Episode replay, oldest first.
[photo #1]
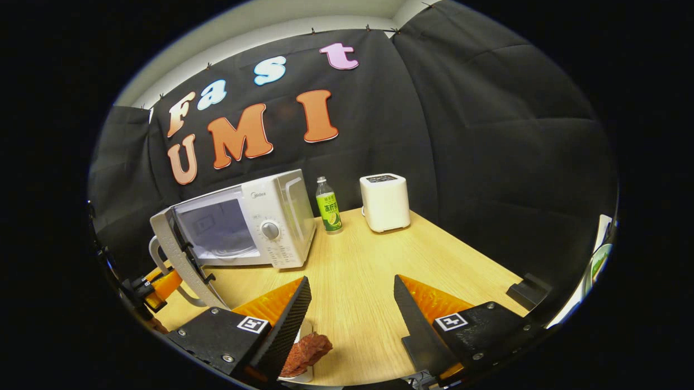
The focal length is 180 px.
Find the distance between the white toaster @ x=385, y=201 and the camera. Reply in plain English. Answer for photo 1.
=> Roughly 18.0 in.
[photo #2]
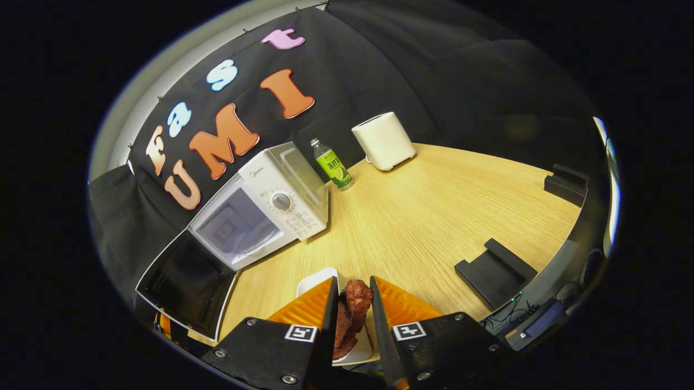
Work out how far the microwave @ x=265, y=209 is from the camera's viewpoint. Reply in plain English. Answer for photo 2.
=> Looks like 14.6 in.
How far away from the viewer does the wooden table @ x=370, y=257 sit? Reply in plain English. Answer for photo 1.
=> The depth is 14.9 in.
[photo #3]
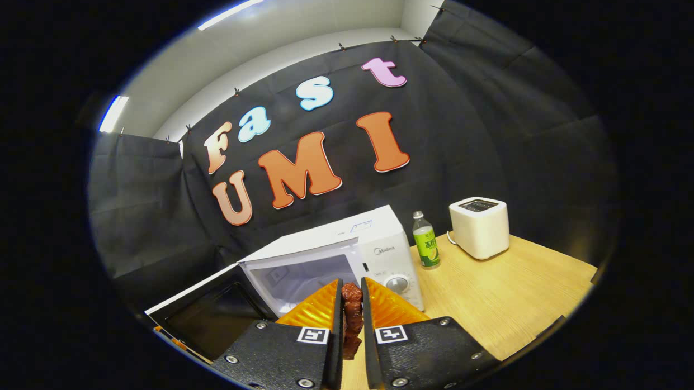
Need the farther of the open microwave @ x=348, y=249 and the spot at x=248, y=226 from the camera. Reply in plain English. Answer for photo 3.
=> The spot at x=248, y=226 is more distant.
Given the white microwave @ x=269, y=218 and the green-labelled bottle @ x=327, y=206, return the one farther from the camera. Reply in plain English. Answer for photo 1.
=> It would be the green-labelled bottle.
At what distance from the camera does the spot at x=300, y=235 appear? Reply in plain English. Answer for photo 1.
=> Roughly 16.2 in from the viewpoint.
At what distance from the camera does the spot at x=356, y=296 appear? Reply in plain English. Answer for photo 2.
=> Close to 4.1 in.
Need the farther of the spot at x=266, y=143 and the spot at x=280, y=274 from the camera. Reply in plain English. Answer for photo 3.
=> My answer is the spot at x=266, y=143.
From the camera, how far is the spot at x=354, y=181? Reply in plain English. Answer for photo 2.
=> Depth: 22.8 in.
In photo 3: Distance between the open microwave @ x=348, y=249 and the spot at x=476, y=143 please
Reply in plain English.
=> Just about 30.8 in.
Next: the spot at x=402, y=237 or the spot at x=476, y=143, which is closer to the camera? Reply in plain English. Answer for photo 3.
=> The spot at x=402, y=237 is in front.
